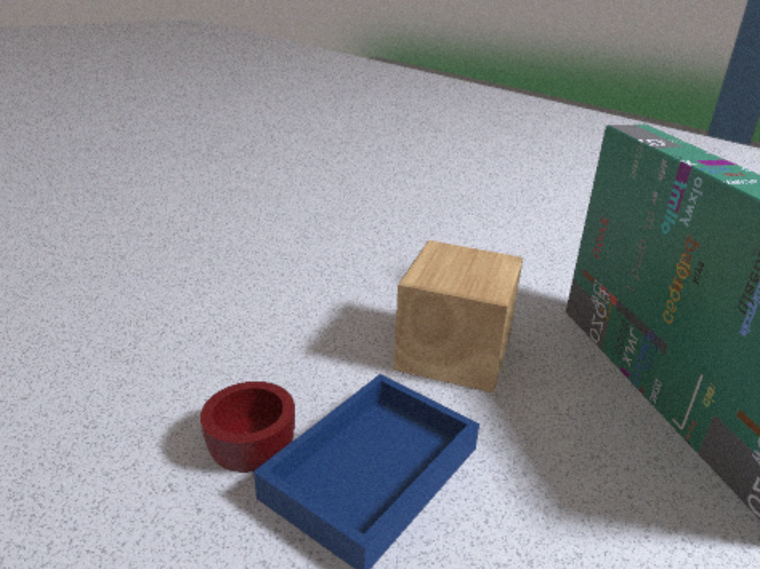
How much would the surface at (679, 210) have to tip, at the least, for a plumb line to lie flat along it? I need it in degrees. 0
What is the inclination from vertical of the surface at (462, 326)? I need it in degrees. 0
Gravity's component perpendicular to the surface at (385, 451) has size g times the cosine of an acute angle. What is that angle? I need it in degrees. 0
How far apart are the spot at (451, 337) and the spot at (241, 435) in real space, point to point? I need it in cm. 11
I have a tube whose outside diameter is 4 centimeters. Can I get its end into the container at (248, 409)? no
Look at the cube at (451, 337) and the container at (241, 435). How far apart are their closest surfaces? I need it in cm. 6
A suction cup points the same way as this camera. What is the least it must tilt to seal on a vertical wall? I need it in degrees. 30
